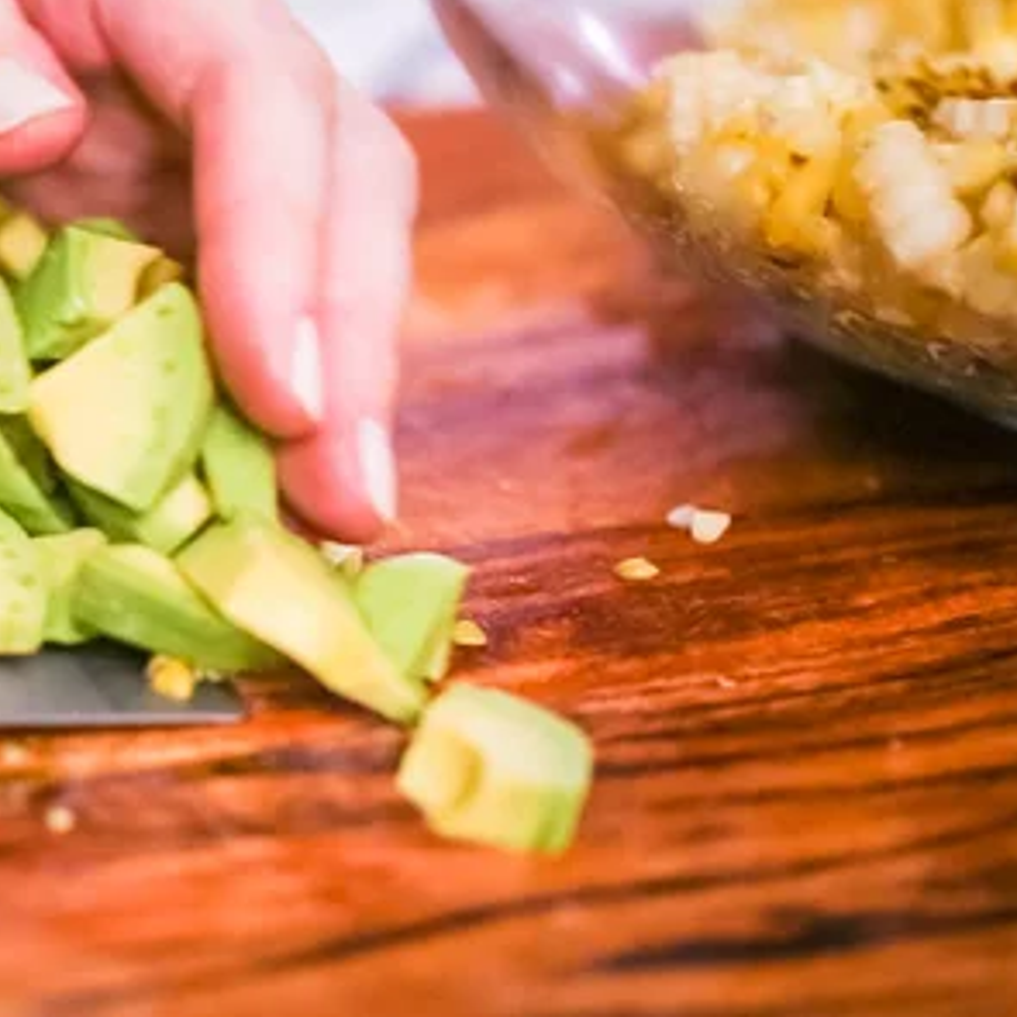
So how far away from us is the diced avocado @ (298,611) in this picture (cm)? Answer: about 37.2 centimetres
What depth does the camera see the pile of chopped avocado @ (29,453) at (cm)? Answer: about 39.7 centimetres
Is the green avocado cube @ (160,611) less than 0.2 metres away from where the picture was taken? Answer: no
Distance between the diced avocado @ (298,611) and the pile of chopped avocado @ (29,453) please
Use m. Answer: about 0.044 metres
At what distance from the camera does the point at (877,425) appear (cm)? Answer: about 46.2 centimetres
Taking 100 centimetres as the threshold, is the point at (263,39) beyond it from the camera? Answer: no
